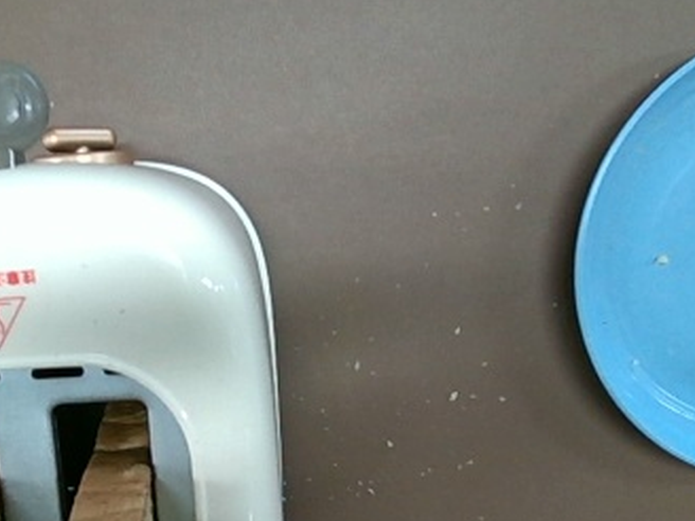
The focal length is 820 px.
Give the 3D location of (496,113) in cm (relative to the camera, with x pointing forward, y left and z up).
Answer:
(37.3, -6.3, 6.3)

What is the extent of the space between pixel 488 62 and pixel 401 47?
1.50 inches

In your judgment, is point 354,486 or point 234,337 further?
point 354,486

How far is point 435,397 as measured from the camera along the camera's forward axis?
0.382 metres

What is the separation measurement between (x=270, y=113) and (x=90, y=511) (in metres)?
0.217

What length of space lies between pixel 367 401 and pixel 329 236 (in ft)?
0.256

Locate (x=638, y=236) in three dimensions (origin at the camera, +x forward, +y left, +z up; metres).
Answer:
(0.377, -0.126, 0.010)

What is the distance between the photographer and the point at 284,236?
0.366 metres

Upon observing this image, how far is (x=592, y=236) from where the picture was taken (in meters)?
0.366

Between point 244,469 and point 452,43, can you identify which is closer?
point 244,469

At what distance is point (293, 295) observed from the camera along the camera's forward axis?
1.211 feet

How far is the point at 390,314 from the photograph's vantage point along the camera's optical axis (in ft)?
1.232

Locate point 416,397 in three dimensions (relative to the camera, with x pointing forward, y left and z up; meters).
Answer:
(0.381, -0.031, -0.063)

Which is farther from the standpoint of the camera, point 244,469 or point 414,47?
point 414,47

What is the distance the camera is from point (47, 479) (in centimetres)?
20.7

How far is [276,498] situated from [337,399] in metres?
0.151

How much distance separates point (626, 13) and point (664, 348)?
0.147 metres

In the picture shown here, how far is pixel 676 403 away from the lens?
0.384 meters

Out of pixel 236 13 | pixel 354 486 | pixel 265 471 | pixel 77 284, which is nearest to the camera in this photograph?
pixel 77 284

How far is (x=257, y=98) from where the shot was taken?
360 mm

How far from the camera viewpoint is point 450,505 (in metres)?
0.388

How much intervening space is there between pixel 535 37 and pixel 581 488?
0.207 m

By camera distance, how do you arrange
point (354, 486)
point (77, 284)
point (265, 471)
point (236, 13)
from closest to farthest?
1. point (77, 284)
2. point (265, 471)
3. point (236, 13)
4. point (354, 486)
